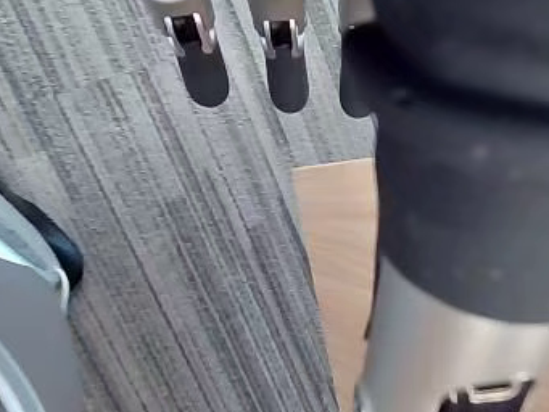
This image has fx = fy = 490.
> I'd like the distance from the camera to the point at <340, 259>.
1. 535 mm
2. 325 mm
1
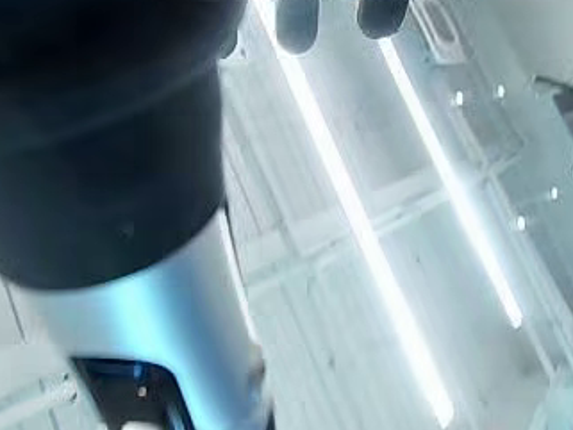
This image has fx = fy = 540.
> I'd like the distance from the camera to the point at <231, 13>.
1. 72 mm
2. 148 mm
1
